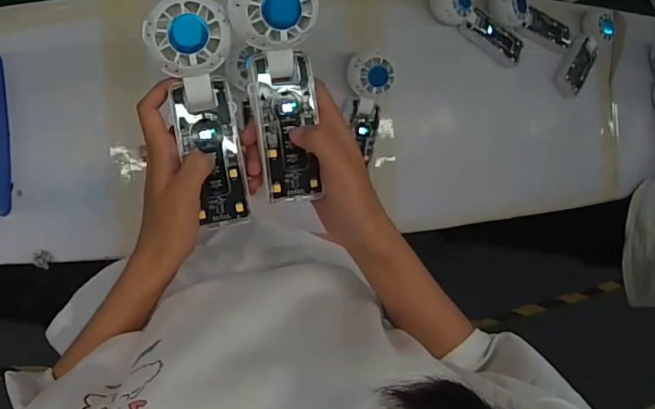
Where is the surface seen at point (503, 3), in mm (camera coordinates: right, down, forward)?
(270, -272, 677)

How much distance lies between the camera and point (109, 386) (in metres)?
0.304

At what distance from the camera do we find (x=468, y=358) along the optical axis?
0.426 metres

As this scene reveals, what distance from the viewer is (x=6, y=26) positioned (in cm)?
52.4

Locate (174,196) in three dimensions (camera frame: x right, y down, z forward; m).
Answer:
(-0.102, -0.005, 0.335)

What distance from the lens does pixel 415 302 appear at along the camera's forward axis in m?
0.404

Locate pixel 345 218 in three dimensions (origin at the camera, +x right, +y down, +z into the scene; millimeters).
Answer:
(13, 10, 374)

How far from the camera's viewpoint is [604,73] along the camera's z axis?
2.592ft

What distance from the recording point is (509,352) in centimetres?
40.3

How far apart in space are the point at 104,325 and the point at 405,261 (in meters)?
0.234

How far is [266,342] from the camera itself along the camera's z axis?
0.319m

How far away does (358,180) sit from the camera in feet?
1.188

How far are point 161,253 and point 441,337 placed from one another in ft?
0.781

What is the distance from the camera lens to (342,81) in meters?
0.644
